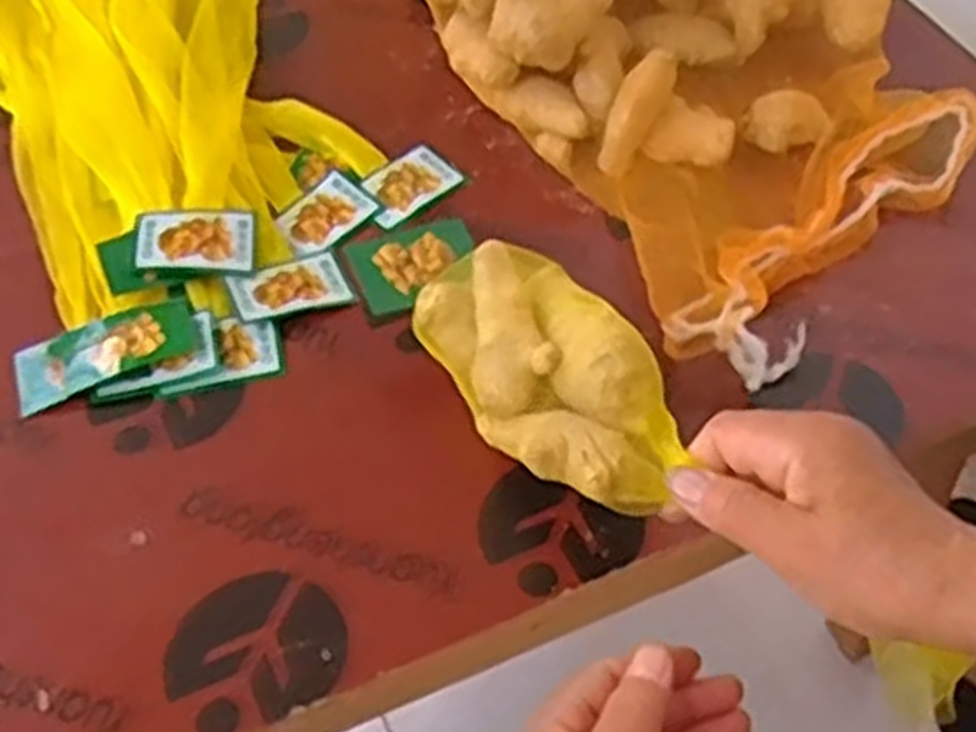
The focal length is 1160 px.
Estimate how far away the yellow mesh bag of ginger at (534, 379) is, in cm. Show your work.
Endpoints: (440, 272), (670, 501)
Actual span ≈ 13.8 cm
Span in pixels = √((670 - 440)² + (501 - 272)²) = 325 px
Distance from the camera = focal length × actual span / span in pixels = 1160 × 13.8 / 325 = 49.3 cm
